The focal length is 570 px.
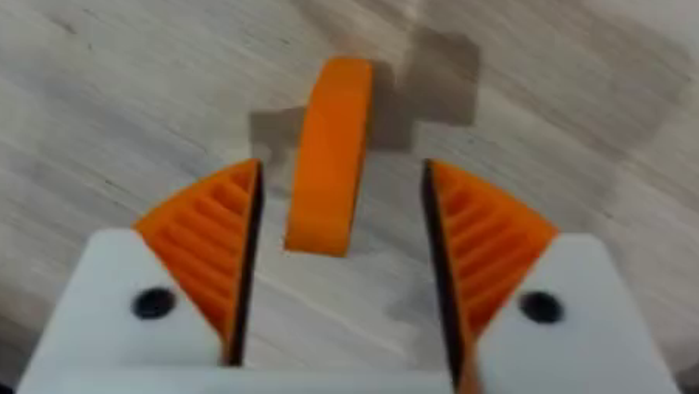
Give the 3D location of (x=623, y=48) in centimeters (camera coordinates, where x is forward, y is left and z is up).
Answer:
(22.5, -10.9, 5.9)

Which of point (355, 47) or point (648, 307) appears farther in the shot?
point (648, 307)

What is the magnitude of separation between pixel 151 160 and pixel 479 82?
6.13 inches

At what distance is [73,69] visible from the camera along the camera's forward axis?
25.0 centimetres

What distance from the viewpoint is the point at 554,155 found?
248 millimetres

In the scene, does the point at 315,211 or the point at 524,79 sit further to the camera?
the point at 524,79

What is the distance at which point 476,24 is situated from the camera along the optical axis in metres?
0.225

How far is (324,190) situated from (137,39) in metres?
0.124

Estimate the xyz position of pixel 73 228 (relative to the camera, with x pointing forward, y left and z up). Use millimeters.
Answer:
(291, 142, -16)

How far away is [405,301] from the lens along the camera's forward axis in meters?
0.292

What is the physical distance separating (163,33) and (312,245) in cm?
12.7

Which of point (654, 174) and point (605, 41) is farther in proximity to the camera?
point (654, 174)

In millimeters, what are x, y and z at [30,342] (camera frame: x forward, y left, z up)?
(331, 186, -84)

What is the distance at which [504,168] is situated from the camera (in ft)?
0.831

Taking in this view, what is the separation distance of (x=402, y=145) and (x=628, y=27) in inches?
3.99

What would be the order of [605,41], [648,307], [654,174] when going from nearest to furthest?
[605,41]
[654,174]
[648,307]

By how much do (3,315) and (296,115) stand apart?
0.705 ft

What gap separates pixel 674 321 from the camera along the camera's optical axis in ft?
0.926

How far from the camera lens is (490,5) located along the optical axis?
0.726 feet

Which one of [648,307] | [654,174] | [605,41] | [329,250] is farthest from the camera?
[648,307]

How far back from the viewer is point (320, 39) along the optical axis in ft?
0.766

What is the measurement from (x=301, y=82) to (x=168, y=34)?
0.061 meters

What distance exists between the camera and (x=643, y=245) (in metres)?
0.265
